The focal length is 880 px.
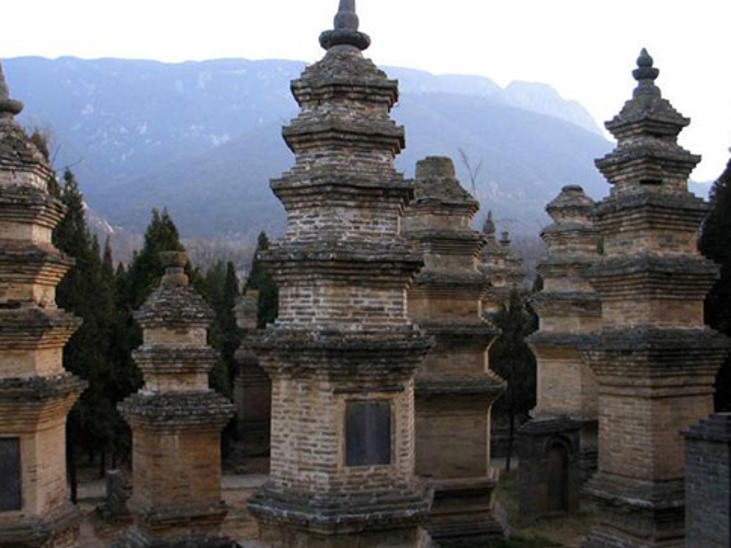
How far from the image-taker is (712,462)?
1165cm

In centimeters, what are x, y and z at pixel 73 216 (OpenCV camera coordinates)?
(-836, -164, 2509)

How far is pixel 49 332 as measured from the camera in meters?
11.9

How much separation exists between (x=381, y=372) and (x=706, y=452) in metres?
4.49

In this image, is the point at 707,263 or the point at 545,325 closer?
the point at 707,263

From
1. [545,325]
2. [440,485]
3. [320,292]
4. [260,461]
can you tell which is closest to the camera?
[320,292]

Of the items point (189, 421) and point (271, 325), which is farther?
point (189, 421)

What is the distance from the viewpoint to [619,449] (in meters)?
14.2

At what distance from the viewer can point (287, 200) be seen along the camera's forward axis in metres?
11.6

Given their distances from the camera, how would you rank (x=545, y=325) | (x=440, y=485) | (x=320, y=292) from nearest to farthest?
1. (x=320, y=292)
2. (x=440, y=485)
3. (x=545, y=325)

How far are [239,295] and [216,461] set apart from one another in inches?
1013

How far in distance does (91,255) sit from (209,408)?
1131 cm

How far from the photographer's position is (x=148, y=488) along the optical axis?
15.6m

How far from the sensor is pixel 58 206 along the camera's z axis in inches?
489

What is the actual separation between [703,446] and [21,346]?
914cm

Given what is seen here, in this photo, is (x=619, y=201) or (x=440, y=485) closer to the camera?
(x=619, y=201)

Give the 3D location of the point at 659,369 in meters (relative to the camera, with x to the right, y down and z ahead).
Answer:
(4.54, 1.47, 13.71)

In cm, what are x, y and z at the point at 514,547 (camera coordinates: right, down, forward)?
(304, 558, 1816)

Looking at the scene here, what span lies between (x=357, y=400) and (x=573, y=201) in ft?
44.3

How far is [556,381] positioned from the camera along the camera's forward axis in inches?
924

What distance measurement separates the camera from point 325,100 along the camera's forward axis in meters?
11.7

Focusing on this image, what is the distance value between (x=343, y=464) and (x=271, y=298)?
28.3 metres

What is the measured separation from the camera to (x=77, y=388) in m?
12.4
